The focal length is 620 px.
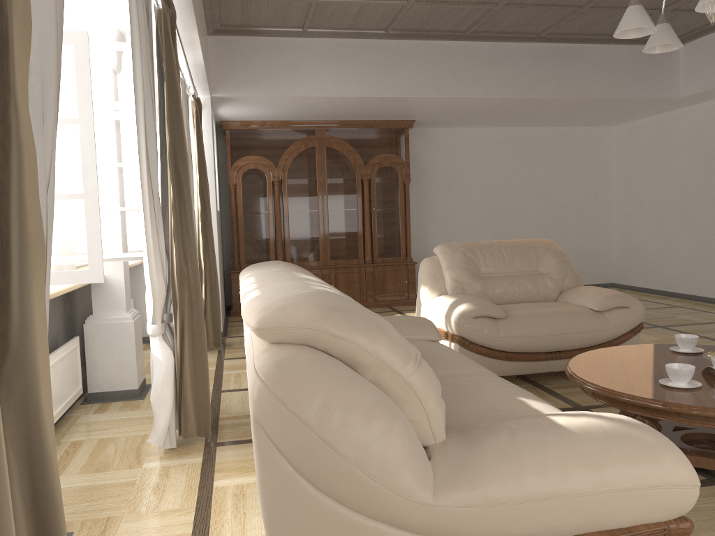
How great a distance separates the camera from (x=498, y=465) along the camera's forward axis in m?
1.37

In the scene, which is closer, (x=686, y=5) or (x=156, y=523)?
(x=156, y=523)

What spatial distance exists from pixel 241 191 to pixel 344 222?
1296 mm

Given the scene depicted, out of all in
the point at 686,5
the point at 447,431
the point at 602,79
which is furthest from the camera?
the point at 602,79

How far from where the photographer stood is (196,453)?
9.63 ft

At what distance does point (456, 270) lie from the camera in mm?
4339

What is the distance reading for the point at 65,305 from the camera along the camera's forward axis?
3.88 metres

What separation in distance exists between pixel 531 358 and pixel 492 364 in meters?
0.25

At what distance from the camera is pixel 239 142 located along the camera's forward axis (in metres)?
7.29

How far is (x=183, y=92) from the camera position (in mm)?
4694

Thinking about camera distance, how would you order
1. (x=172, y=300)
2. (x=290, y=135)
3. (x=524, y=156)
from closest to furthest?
(x=172, y=300), (x=290, y=135), (x=524, y=156)

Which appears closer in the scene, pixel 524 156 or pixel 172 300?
pixel 172 300

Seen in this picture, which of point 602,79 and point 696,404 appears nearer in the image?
point 696,404

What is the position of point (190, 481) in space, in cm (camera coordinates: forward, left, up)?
(262, 70, -90)

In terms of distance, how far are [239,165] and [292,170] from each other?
0.62 metres

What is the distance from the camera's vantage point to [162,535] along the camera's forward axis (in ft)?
7.11

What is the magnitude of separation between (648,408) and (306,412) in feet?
5.17

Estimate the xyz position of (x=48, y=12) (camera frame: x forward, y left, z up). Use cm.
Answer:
(118, 59, 49)

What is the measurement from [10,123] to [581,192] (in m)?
8.80

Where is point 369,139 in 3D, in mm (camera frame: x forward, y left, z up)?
(7594, -141, 1580)

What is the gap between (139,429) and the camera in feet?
10.9

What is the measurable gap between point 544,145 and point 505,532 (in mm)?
7973

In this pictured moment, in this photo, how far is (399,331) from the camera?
313 centimetres
